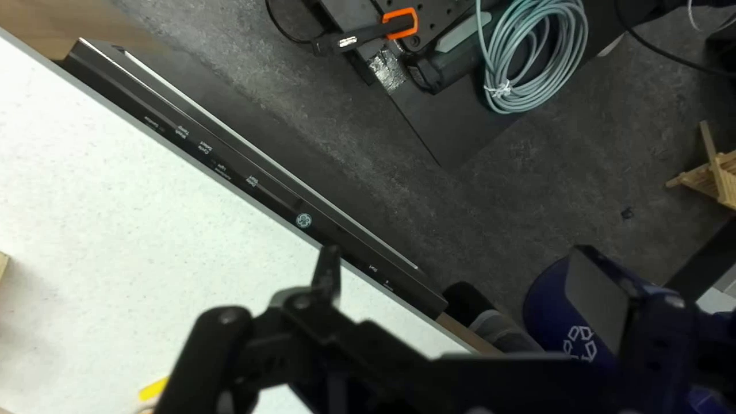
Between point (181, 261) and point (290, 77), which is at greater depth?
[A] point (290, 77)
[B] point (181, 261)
[A] point (290, 77)
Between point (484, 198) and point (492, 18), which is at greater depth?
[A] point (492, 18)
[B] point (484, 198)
[B] point (484, 198)
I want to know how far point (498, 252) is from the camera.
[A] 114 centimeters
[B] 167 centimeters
[B] 167 centimeters
